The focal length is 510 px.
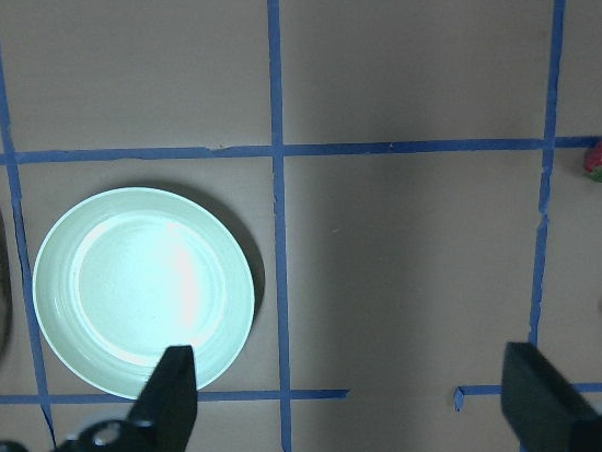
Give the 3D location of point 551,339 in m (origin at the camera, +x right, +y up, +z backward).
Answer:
(0.239, -0.109, -0.482)

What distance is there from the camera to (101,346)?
48.3 cm

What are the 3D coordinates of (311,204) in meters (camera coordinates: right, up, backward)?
(0.009, 0.020, -0.460)

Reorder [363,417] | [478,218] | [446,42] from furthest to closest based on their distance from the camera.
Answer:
[363,417], [478,218], [446,42]

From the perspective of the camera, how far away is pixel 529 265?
46.8cm

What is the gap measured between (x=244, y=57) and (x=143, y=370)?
0.303 m

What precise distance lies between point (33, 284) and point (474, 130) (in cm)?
41.0

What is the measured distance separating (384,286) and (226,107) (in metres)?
0.215

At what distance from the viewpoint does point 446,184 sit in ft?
1.490

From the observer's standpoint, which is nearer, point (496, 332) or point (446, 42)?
point (446, 42)

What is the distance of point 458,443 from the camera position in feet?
1.659

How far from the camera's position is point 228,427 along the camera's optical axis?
1.664ft

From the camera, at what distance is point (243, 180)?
0.458 m

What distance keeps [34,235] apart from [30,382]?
0.149 metres

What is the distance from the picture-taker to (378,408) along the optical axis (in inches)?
19.65

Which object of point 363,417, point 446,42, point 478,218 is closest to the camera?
point 446,42

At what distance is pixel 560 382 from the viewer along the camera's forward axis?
4.74 inches

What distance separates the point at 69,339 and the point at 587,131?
50.2cm

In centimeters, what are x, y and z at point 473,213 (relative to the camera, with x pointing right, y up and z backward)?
(15.5, 1.1, -45.9)

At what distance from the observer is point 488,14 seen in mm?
426

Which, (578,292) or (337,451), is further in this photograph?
(337,451)

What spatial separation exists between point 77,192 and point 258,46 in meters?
0.206

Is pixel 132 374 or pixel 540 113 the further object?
pixel 132 374
